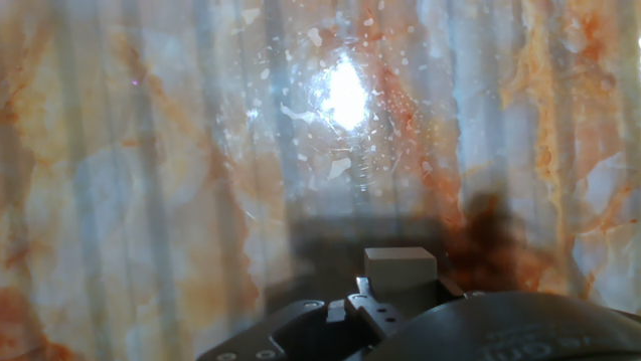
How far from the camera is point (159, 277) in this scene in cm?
30.3

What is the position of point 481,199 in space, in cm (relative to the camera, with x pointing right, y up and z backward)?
(10.6, -1.3, -30.0)

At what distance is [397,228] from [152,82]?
18.6 centimetres

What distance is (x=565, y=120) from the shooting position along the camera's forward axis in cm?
29.7

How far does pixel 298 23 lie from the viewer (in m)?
0.294

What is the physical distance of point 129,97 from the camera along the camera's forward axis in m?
0.297

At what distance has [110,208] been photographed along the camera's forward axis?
301 mm

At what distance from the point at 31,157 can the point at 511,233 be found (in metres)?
0.318

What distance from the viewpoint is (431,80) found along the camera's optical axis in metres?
0.296

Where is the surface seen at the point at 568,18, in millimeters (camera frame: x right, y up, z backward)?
(160, 105, -294)

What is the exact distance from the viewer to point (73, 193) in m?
0.300

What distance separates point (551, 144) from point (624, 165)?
0.050 meters

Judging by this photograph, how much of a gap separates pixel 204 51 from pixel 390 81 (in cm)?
12.2

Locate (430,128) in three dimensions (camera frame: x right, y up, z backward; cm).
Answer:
(7.2, 3.4, -29.8)

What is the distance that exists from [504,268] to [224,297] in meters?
0.187

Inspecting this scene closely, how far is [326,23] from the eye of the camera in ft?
0.965

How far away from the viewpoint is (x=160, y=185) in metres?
0.300

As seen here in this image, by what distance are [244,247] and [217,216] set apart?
2.7 cm
